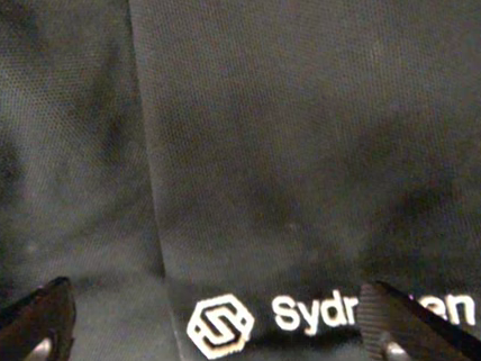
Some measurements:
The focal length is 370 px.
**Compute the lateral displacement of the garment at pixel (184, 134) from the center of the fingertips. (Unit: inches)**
left: 0.5

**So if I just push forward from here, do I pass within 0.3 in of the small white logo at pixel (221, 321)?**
no

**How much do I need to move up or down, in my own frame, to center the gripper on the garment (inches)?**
up: 1.4

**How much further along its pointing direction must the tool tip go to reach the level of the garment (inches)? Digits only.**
1.1

